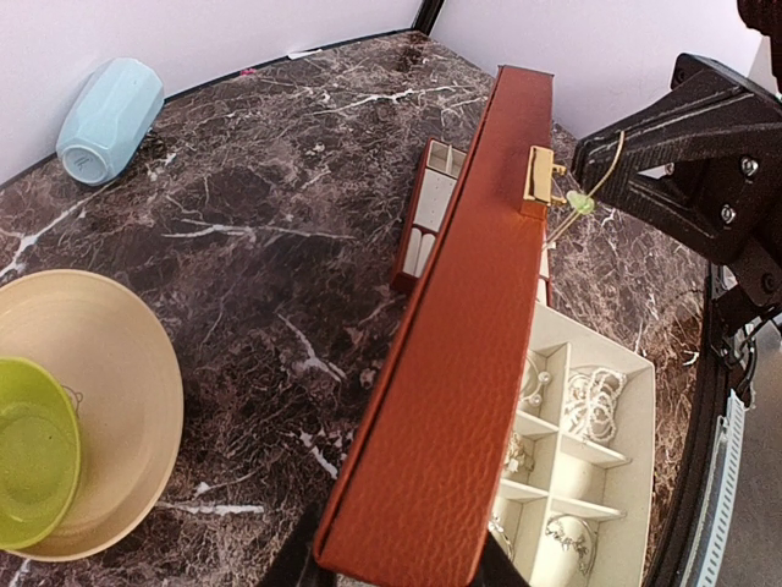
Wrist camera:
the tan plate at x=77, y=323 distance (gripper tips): 10.7 inches.
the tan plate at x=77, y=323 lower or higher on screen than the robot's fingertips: Higher.
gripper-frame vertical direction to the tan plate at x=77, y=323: Down.
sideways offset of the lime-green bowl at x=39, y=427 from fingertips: 8.8 inches to the left.
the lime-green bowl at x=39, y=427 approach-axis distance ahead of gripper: 3.3 inches.
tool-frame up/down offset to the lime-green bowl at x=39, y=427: 2.8 inches down.
